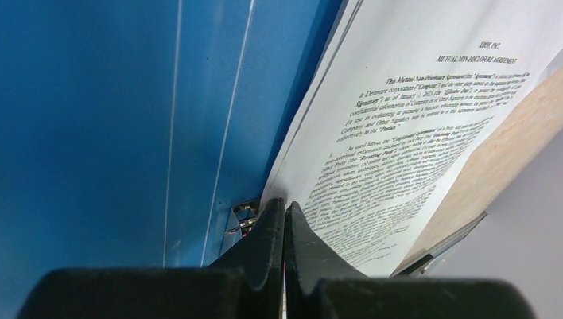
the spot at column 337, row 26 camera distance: 9.9 cm
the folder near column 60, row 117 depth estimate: 7.0 cm
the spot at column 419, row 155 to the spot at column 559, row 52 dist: 13.1 cm
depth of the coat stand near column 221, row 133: No coat stand in this image
